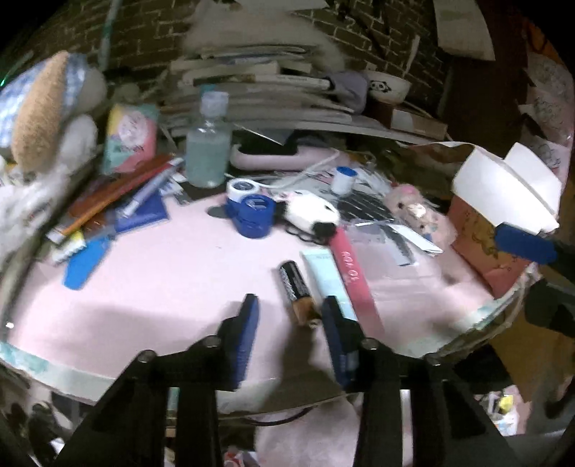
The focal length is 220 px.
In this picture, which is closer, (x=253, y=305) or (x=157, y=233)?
(x=253, y=305)

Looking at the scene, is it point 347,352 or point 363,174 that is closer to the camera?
point 347,352

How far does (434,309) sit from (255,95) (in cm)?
35.5

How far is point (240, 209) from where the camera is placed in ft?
0.567

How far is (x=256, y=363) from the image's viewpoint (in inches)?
4.24

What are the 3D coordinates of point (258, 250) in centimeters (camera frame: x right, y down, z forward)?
(-2.2, 0.4, 17.4)

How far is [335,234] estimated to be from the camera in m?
0.184

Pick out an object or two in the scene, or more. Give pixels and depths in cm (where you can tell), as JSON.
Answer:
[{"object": "pink tube", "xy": [354, 276], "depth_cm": 15.4}, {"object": "panda toy", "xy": [312, 215], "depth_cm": 18.1}, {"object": "pale blue tube", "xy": [323, 272], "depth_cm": 15.9}, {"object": "clear bottle", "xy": [208, 151]}, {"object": "pink box", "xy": [478, 240]}, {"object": "blue tape dispenser", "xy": [251, 212], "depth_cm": 17.0}]

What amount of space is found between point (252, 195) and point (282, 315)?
0.104 metres

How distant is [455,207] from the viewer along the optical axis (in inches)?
9.48

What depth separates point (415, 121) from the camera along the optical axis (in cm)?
33.3

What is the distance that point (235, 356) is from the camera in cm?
7.3

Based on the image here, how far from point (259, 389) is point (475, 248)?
0.970ft

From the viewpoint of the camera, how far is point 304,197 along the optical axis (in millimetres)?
188

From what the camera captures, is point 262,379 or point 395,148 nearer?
point 262,379

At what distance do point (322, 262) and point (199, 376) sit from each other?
0.125 meters

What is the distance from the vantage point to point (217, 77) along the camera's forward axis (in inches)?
10.86

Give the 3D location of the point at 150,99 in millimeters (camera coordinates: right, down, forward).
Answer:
(-239, -254, 267)
